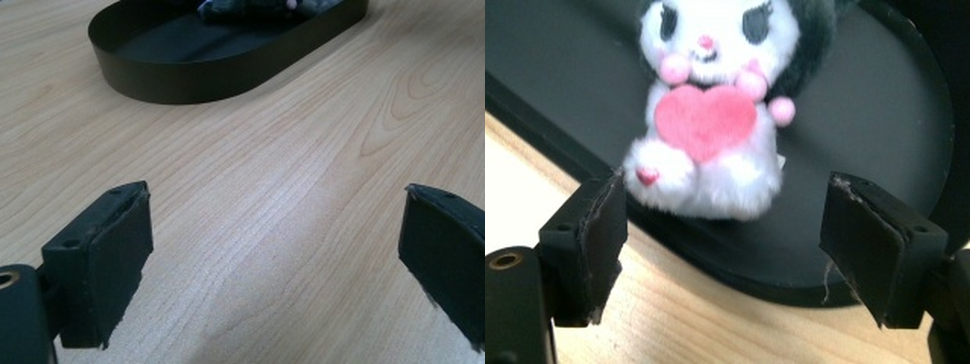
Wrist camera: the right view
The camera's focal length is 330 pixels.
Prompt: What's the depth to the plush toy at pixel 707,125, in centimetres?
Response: That's 10 centimetres.

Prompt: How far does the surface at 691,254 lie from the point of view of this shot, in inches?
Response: About 6 inches from the camera.

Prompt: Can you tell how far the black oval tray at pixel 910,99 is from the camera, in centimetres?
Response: About 16 centimetres from the camera.

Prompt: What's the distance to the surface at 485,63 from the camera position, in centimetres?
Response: It's roughly 15 centimetres from the lens.

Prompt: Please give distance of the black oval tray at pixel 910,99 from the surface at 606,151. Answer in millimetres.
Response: 143 millimetres or so.

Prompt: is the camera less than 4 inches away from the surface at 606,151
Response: No.

